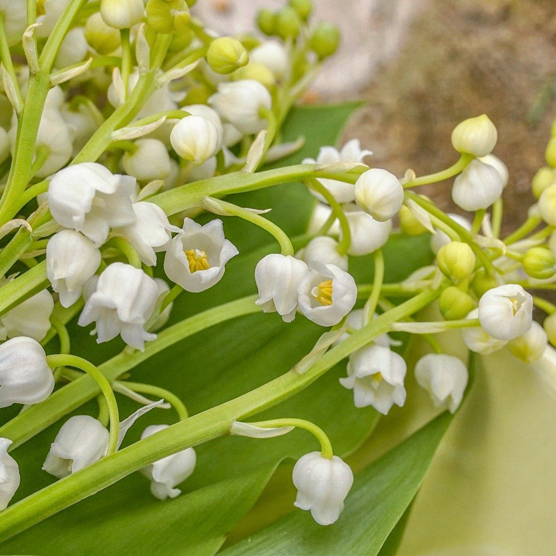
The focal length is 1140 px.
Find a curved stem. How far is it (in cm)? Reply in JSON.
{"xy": [103, 389], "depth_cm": 11.5}
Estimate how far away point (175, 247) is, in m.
0.115
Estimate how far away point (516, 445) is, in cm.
14.9
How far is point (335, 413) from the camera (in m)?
0.144
